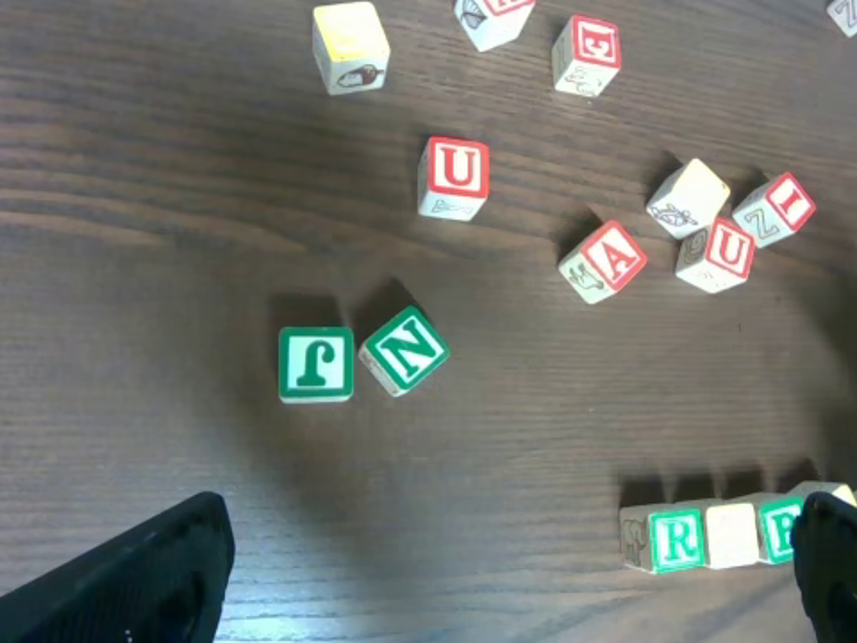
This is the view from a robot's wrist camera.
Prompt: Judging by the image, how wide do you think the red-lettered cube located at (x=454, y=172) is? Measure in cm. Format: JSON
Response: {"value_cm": 3.4}

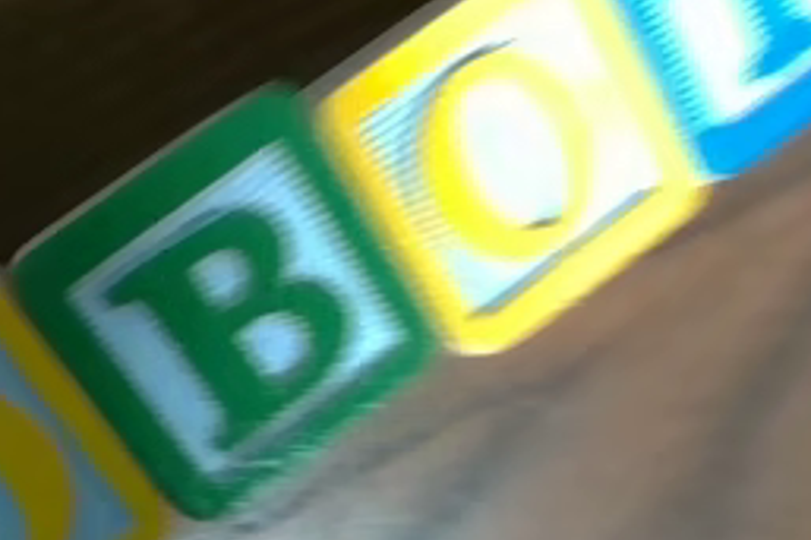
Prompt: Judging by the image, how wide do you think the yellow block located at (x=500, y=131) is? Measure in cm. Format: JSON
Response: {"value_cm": 3.0}

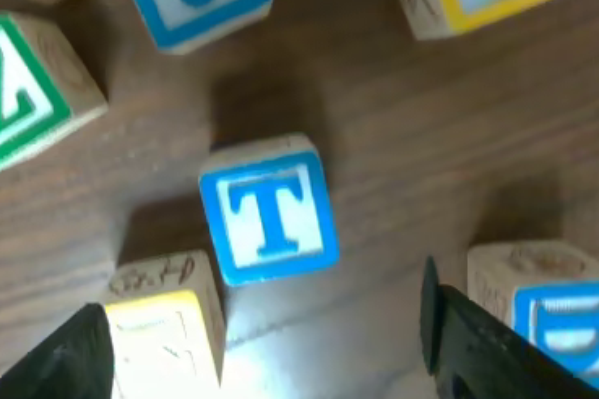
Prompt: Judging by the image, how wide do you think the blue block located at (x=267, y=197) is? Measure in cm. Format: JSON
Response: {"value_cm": 3.0}

